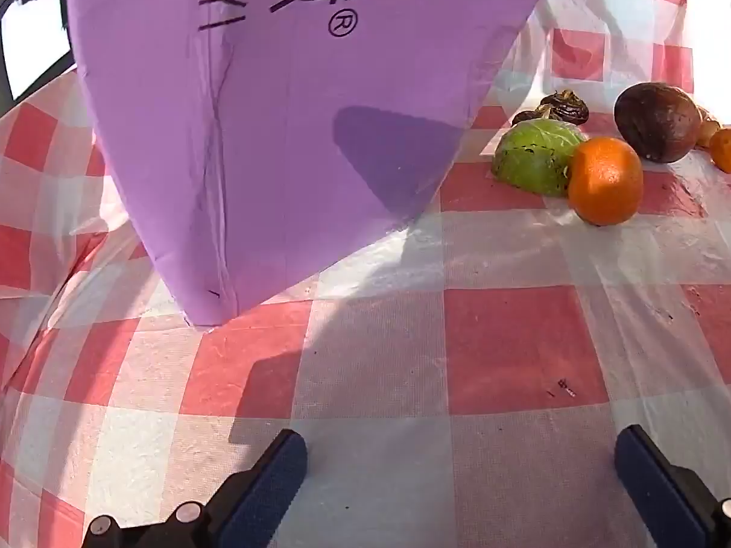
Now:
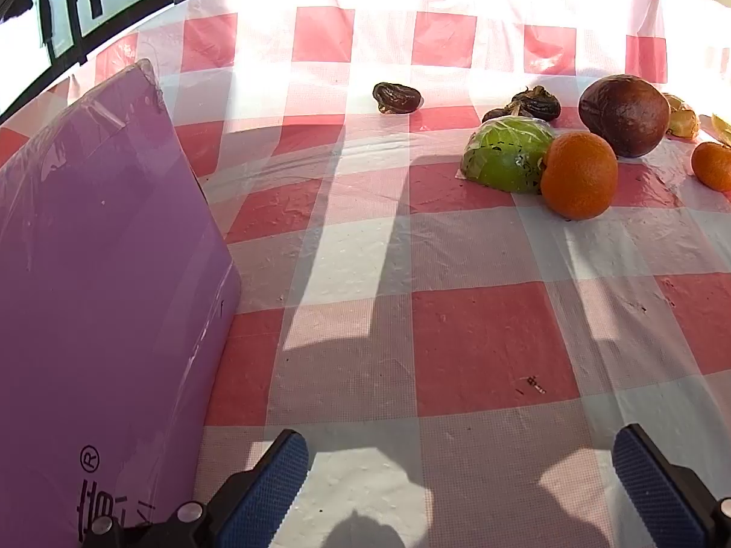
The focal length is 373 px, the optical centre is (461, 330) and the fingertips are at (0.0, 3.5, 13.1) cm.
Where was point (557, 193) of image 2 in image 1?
[585, 198]
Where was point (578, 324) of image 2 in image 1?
[607, 328]
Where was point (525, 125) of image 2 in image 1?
[556, 128]
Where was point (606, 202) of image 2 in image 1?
[632, 209]
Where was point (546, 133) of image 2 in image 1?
[576, 137]
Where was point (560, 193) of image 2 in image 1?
[587, 198]
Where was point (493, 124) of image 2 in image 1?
[526, 126]
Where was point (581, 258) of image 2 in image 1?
[610, 264]
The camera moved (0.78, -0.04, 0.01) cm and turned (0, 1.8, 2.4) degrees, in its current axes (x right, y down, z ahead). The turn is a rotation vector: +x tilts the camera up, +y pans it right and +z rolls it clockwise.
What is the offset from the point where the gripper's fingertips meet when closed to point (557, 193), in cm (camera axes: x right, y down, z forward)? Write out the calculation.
Match in image 1: (585, 198)
Lens distortion: too large to triangulate
Depth ≈ 16.8 cm
Right of the camera ≈ 4.6 cm
Down from the camera ≈ -6.6 cm
Offset = (right, down, depth) − fingertips = (4.6, -6.6, 16.8) − (0.0, 3.5, 13.1) = (4.6, -10.1, 3.7) cm
Is that point where the fingertips would close? no
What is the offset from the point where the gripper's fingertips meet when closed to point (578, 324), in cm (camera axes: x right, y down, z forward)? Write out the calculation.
Match in image 1: (607, 328)
Lens distortion: too large to triangulate
Depth ≈ 14.4 cm
Right of the camera = (x − centre x) × depth ÷ focal length = (578 − 461) × 14.4 ÷ 373 = 4.5 cm
Down from the camera = (y − centre y) × depth ÷ focal length = (324 − 330) × 14.4 ÷ 373 = -0.2 cm
Offset = (right, down, depth) − fingertips = (4.5, -0.2, 14.4) − (0.0, 3.5, 13.1) = (4.5, -3.7, 1.3) cm
Is that point where the fingertips would close? no
